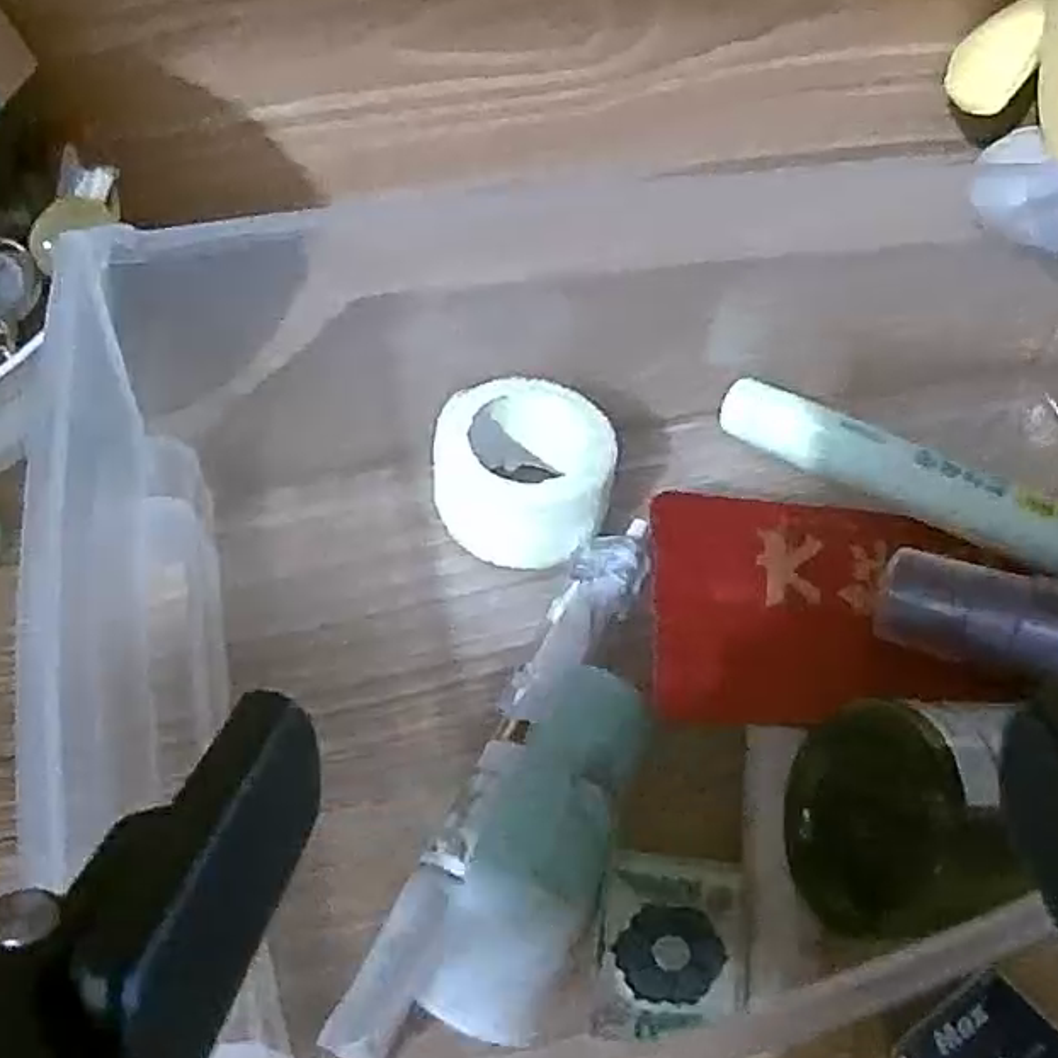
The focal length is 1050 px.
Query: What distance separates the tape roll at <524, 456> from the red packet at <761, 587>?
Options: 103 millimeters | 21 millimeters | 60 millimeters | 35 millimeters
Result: 60 millimeters
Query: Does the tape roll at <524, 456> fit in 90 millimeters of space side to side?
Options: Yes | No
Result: Yes
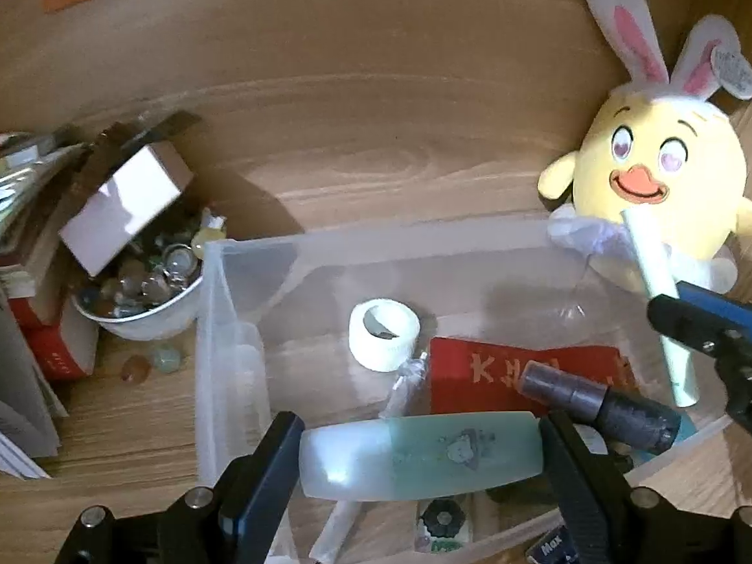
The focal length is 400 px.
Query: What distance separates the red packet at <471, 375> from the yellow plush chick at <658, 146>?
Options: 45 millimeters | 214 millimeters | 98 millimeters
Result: 214 millimeters
